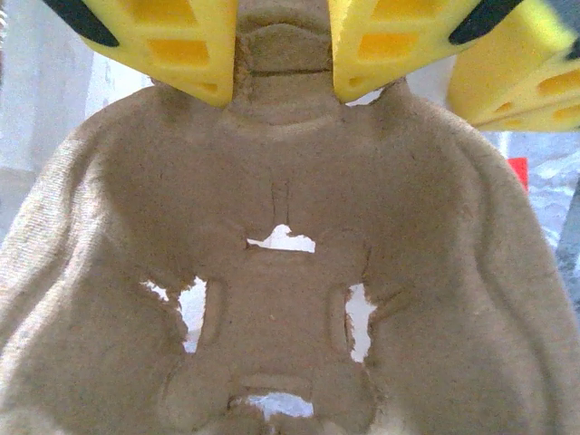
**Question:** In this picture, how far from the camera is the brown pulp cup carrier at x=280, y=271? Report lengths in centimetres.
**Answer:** 10.4cm.

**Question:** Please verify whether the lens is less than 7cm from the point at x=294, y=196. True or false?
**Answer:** False.

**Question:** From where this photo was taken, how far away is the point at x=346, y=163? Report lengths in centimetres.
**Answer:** 9.3cm.

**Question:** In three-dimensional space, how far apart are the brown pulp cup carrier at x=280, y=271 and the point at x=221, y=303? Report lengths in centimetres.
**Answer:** 1.9cm.

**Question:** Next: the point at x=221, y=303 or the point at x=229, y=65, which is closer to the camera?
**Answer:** The point at x=229, y=65.

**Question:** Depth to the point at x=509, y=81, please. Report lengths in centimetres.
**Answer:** 9.2cm.

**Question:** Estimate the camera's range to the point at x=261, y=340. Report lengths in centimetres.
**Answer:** 9.5cm.

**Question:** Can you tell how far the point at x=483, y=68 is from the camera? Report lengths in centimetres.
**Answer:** 10.0cm.

